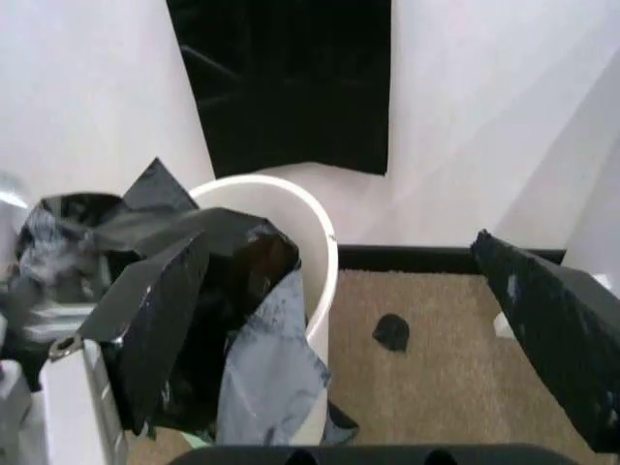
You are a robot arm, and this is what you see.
Depth of the spot at x=489, y=384 from the viewer, in cm?
=> 51.6 cm.
Depth of the spot at x=263, y=77 from the viewer, in cm?
=> 47.1 cm.
Depth of the spot at x=544, y=30 from the viewer, in cm?
=> 41.6 cm.
Depth of the spot at x=415, y=381 from the viewer, in cm?
=> 53.3 cm.
Depth of the spot at x=92, y=80 from the viewer, in cm?
=> 55.1 cm.
Depth of the spot at x=422, y=433 from the viewer, in cm?
=> 48.4 cm.
i need the depth for the spot at x=328, y=235
Report lengths in cm.
=> 35.9 cm.
distance from the spot at x=544, y=30 to the spot at x=92, y=80, in cm?
=> 70.8 cm.
